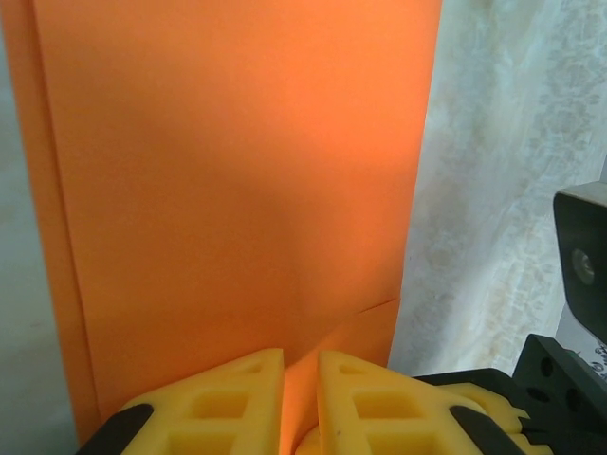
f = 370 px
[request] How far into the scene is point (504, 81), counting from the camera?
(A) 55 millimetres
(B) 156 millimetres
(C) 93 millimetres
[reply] (B) 156 millimetres
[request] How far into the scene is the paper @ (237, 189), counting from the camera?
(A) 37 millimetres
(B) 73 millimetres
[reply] (B) 73 millimetres
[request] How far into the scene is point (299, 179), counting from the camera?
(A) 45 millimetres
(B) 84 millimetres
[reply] (B) 84 millimetres
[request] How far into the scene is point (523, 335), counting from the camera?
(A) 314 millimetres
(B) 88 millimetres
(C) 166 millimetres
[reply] (A) 314 millimetres
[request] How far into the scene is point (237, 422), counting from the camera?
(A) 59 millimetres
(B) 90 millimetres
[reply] (A) 59 millimetres
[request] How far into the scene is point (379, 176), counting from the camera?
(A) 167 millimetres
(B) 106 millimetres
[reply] (B) 106 millimetres
